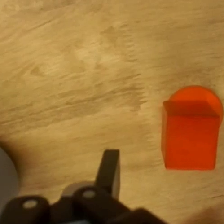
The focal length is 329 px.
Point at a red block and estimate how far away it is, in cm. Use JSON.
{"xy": [191, 144], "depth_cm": 17.8}
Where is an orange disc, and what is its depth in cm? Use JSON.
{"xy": [195, 94], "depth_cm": 20.7}
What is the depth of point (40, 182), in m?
0.242
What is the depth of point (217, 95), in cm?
22.7
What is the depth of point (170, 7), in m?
0.208
